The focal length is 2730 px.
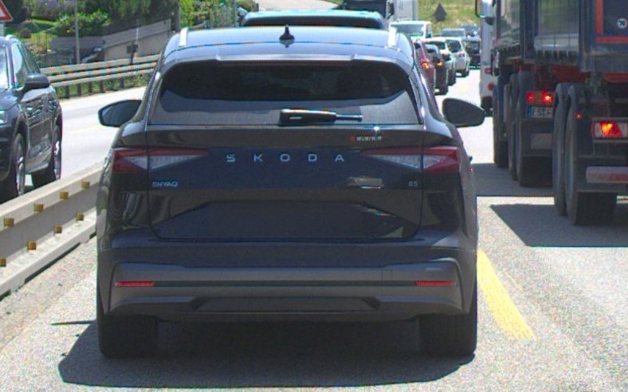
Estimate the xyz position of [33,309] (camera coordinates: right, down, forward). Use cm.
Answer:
(-162, 65, 1576)

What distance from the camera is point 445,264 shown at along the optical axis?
39.9 ft

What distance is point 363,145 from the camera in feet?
39.6

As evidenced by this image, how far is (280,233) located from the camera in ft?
40.1

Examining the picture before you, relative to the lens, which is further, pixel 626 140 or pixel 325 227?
pixel 626 140

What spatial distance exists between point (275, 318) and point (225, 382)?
0.39m

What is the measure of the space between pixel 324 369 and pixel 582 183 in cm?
1135

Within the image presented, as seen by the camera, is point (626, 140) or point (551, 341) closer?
point (551, 341)

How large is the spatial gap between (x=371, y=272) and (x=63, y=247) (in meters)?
6.51

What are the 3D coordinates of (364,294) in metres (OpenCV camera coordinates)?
(0.22, 0.43, 12.03)

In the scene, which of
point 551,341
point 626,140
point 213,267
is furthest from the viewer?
point 626,140

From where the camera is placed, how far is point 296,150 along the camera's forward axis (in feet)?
39.6

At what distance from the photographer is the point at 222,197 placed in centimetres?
1211

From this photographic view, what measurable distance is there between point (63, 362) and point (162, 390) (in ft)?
4.12

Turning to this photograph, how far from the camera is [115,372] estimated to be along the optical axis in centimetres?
1270

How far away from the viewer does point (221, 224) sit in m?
12.1

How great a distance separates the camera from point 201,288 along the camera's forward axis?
12.1 meters

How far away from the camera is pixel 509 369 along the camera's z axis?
12.8 metres

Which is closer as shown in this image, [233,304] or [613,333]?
[233,304]

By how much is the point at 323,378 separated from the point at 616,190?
32.1 feet

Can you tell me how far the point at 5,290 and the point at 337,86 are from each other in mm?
3926

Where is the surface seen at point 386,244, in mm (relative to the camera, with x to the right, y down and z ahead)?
(323, 212, 12128)

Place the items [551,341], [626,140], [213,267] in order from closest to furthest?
[213,267] → [551,341] → [626,140]
